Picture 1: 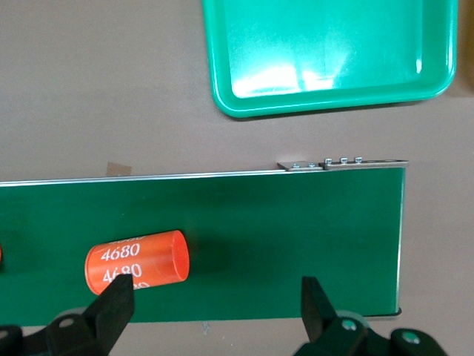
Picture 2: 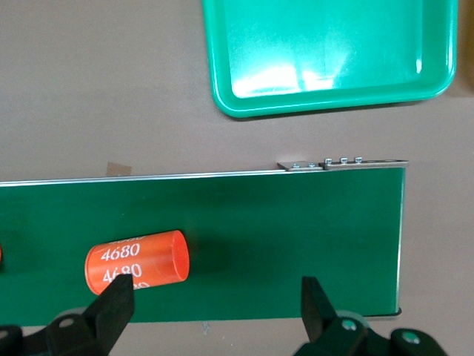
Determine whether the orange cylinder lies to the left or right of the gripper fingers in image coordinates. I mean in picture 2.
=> Left
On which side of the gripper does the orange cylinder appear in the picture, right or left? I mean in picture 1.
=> Left
